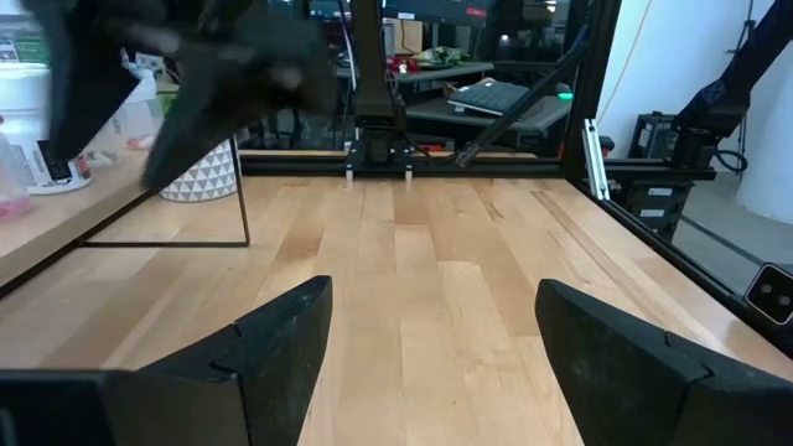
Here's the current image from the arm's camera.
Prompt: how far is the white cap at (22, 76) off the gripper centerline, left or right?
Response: About 25.6 centimeters to the left.

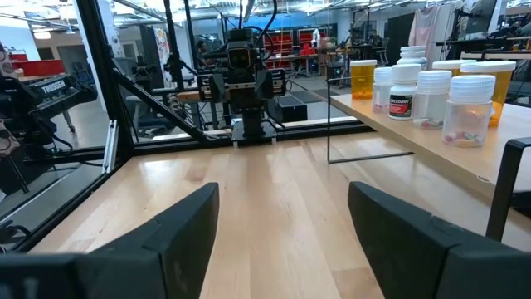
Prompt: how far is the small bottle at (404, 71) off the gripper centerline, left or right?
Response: About 16.8 centimeters to the right.

